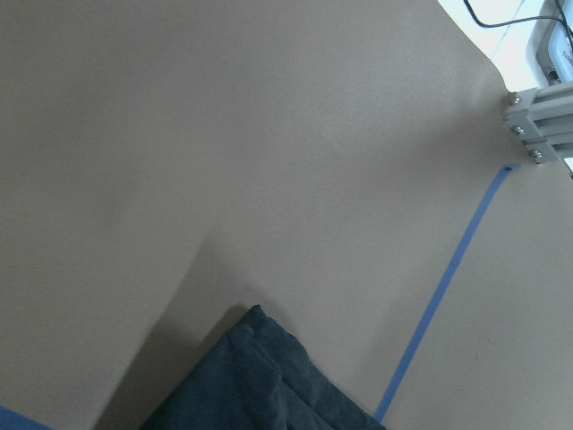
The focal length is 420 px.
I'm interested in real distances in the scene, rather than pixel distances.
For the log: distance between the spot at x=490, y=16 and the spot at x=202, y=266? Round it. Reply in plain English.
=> Straight-line distance, the spot at x=490, y=16 to the spot at x=202, y=266: 51 centimetres.
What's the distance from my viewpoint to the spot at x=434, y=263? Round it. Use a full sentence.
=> From where the picture was taken, the spot at x=434, y=263 is about 34 centimetres away.
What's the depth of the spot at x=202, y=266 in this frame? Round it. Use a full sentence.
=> Looking through the camera, the spot at x=202, y=266 is about 25 centimetres away.
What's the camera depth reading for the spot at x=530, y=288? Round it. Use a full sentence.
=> The distance from the camera to the spot at x=530, y=288 is 40 centimetres.
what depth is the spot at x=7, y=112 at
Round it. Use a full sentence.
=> From the viewpoint of this photo, the spot at x=7, y=112 is 21 centimetres away.
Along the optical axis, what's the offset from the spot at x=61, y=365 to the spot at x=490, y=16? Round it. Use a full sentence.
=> Compared with the spot at x=61, y=365, the spot at x=490, y=16 is farther from the lens by 31 centimetres.
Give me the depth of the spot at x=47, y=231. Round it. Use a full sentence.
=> The distance from the camera to the spot at x=47, y=231 is 22 centimetres.
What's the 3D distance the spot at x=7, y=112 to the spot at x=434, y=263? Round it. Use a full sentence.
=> A string stretched from the spot at x=7, y=112 to the spot at x=434, y=263 would measure 31 centimetres.
